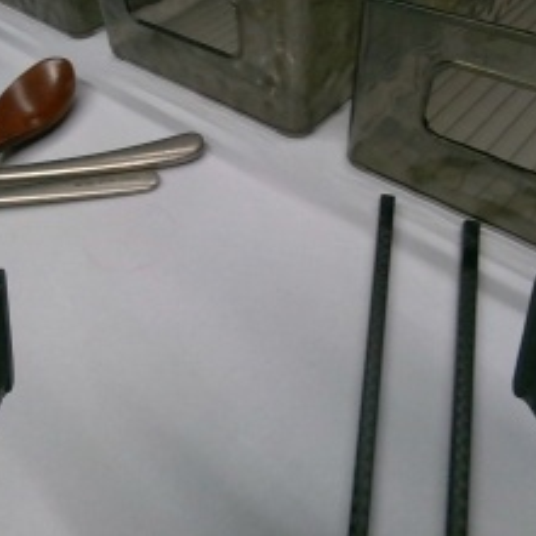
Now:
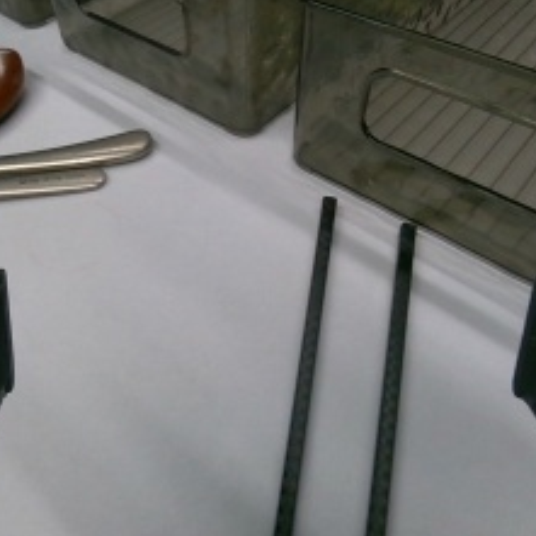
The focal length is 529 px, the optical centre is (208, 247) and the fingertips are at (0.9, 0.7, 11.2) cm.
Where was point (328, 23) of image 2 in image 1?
[388, 16]
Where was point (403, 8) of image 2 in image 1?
[457, 4]
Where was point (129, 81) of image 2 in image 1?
[178, 86]
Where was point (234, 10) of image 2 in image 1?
[288, 10]
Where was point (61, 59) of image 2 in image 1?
[110, 67]
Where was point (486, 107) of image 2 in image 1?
out of view
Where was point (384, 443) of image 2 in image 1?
[459, 442]
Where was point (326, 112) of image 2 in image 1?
[382, 109]
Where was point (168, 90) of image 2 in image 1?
[218, 94]
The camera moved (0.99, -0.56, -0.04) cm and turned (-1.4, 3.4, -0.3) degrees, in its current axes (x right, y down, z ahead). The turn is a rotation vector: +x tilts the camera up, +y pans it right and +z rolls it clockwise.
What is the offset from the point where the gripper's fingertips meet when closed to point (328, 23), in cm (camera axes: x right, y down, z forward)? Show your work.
In image 1: (388, 16)
Lens distortion: small
Without the rotation = (388, 16) rotated by (1.4, -3.4, 0.3) degrees = (357, 6)
Shift in x = 357 - 328 = 29 px
Pixels from centre = 357 - 208 = 149 px
Depth = (focal length · move right - pixels from centre · move ahead) / shift = (529 · 0.99 - 149 · (-0.04)) / 29 = (523.71 - (-5.96)) / 29 = 529.67 / 29 = 18.3 cm
Right of the camera = (x - centre x) · depth / focal length = (328 - 208) · 18.3 / 529 = 4.2 cm
Down from the camera = (y - centre y) · depth / focal length = (23 - 247) · 18.3 / 529 = -7.7 cm
From the fingertips = (right, down, depth) - fingertips = (4.2, -7.7, 18.3) - (0.9, 0.7, 11.2) = (3.3, -8.4, 7.1) cm
Would the fingertips close on that exact spot? no
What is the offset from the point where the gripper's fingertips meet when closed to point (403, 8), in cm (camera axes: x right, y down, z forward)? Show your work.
In image 1: (457, 4)
Lens distortion: small
Without the rotation = (457, 4) rotated by (1.4, -3.4, 0.3) degrees = (423, -4)
Shift in x = 423 - 403 = 20 px
Pixels from centre = 423 - 208 = 215 px
Depth = (focal length · move right - pixels from centre · move ahead) / shift = (529 · 0.99 - 215 · (-0.04)) / 20 = (523.71 - (-8.6)) / 20 = 532.31 / 20 = 26.6 cm
Right of the camera = (x - centre x) · depth / focal length = (403 - 208) · 26.6 / 529 = 9.8 cm
Down from the camera = (y - centre y) · depth / focal length = (8 - 247) · 26.6 / 529 = -12.0 cm
From the fingertips = (right, down, depth) - fingertips = (9.8, -12.0, 26.6) - (0.9, 0.7, 11.2) = (8.9, -12.7, 15.4) cm
Would the fingertips close on that exact spot? no
